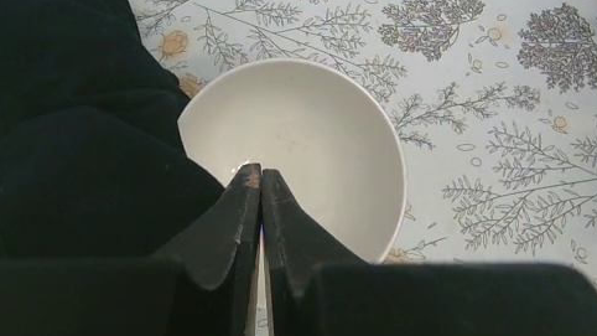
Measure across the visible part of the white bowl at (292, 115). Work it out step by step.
True span ≈ 10.7 cm
Opposite edges: (205, 88), (405, 194)
Apparent span = √((405 − 205)² + (194 − 88)²) = 226 px
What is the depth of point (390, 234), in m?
0.223
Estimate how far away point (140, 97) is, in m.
0.245
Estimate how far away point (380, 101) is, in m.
0.329
